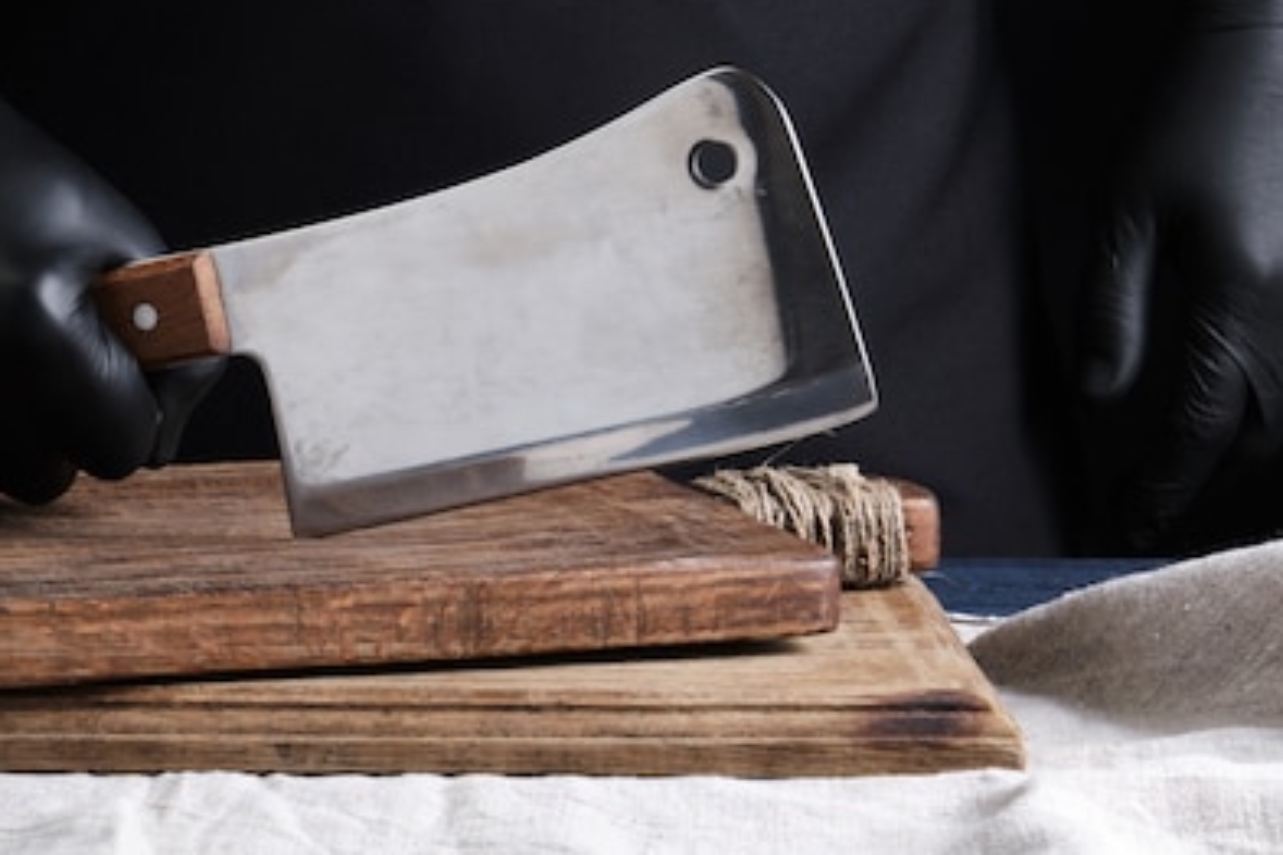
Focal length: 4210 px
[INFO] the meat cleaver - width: 0.08 m
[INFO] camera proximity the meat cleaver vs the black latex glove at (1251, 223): the meat cleaver
